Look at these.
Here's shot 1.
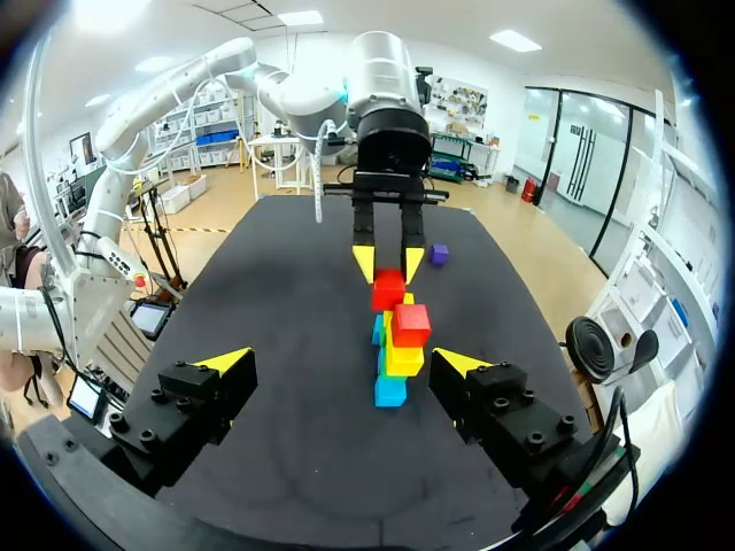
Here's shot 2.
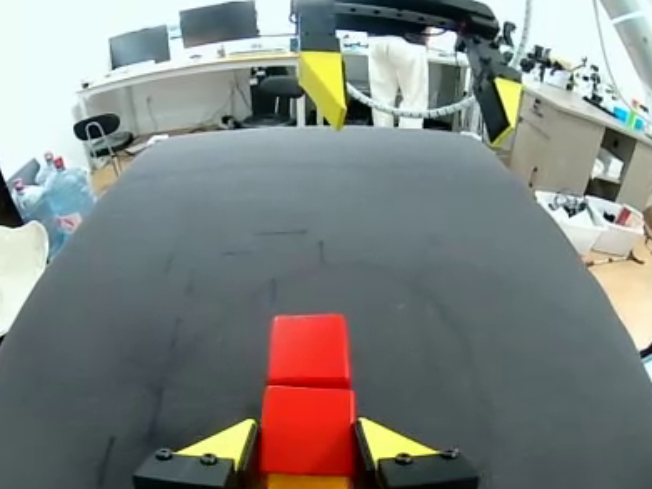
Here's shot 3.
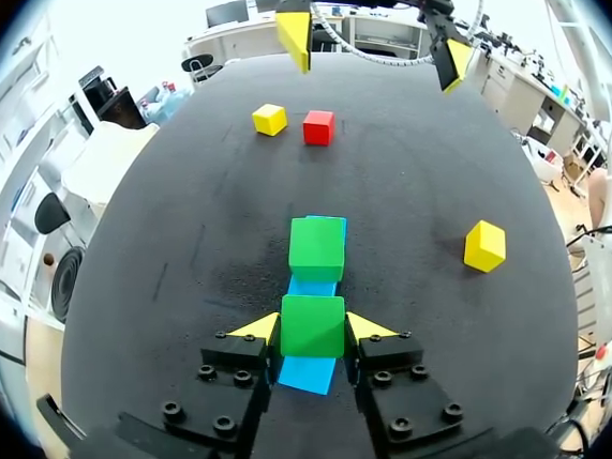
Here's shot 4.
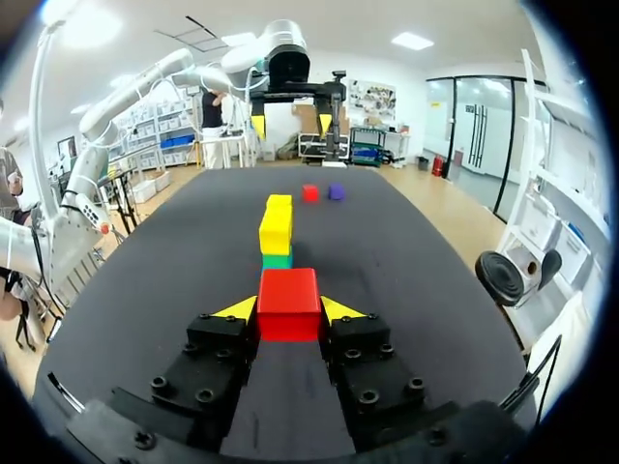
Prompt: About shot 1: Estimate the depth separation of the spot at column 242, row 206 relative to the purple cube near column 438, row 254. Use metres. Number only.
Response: 1.96

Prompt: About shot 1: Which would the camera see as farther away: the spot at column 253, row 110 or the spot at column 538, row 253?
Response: spot at column 253, row 110

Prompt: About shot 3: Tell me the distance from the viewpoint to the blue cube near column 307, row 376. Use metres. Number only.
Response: 0.11

